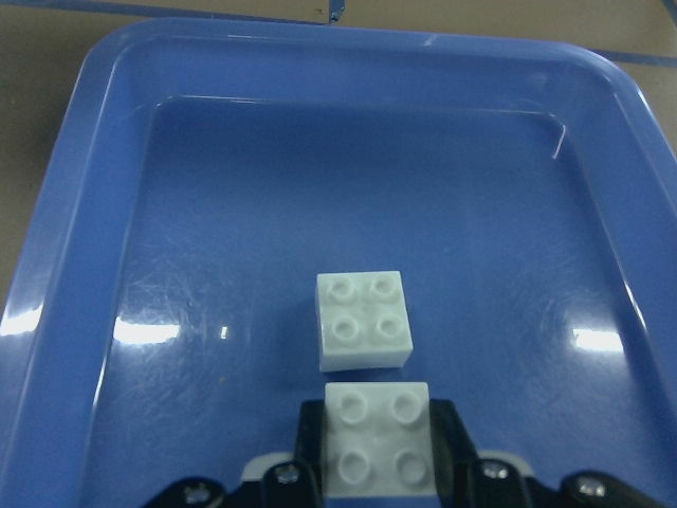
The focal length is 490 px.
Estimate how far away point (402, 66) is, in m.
0.248
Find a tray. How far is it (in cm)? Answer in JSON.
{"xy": [236, 161], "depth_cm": 23.3}
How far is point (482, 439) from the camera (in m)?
0.178
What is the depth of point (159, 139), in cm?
23.6
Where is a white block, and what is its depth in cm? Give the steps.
Pixel: (365, 333)
Endpoints: (361, 272), (366, 367)
Apparent size = √((366 − 361)² + (367 − 272)²) = 95 px
Physical size ≈ 3.5 cm
Distance = focal length × physical size / apparent size = 490 × 3.5 / 95 = 18.1 cm
